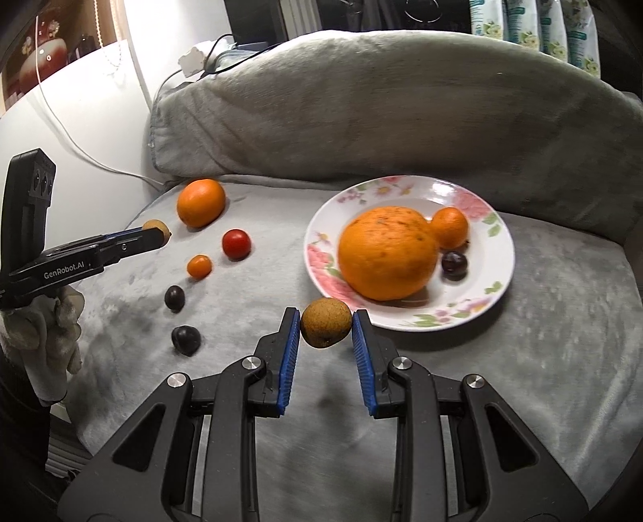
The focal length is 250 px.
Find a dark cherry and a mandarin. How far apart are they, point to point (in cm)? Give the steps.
Dark cherry: pixel (186, 337), depth ~ 17.0 cm
Mandarin: pixel (387, 251), depth ~ 14.6 cm
Gap in the image plane ~ 16.5 cm
Depth gap = 17.0 - 14.6 = 2.4 cm
Total distance = sqrt(gap in the image plane**2 + depth gap**2) = sqrt(16.5**2 + 2.4**2) = 16.7 cm
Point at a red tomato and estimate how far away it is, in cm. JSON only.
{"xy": [235, 243], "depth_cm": 24.1}
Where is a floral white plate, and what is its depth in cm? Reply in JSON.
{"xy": [447, 303], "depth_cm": 15.5}
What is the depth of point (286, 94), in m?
0.24
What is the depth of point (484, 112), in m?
0.17
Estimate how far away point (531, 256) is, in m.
0.18
